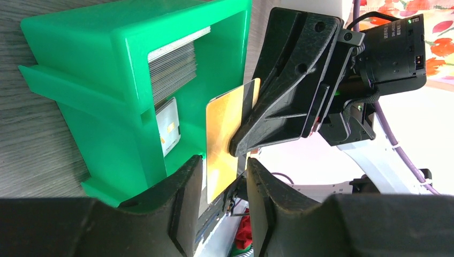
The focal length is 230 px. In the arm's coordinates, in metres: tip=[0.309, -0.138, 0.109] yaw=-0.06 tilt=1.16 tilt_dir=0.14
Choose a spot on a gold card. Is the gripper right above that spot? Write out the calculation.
Gold card: at (225, 134)
Going straight down, the gripper lands at: (213, 154)
Gap right in the image ≈ 0.012 m
Gap up in the image ≈ 0.009 m
Image right, in the arm's axes = (cos(yaw), sin(yaw)) = (cos(-0.06), sin(-0.06)) = (0.998, -0.060)
Image up, in the arm's axes = (-sin(yaw), cos(yaw)) = (0.060, 0.998)
Move = gap right × image right + gap up × image up = 0.012 × (0.998, -0.060) + 0.009 × (0.060, 0.998) = (0.013, 0.008) m
New position = tip + move = (0.309, -0.138) + (0.013, 0.008) = (0.322, -0.130) m
Length of the move = √(0.013² + 0.008²) = 0.015 m
Lined up (within 0.02 m)? 0.015 < 0.02, so yes
